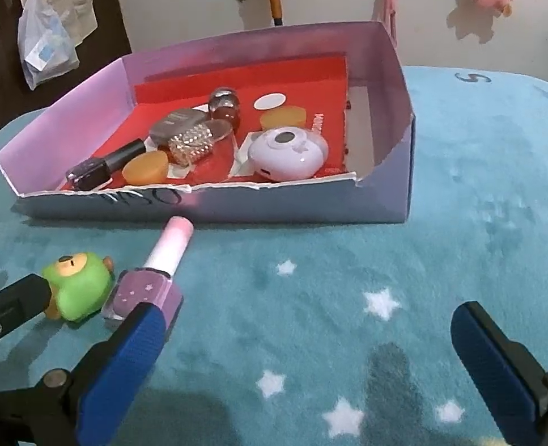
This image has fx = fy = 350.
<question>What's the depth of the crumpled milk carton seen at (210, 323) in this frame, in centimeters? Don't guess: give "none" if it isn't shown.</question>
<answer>none</answer>
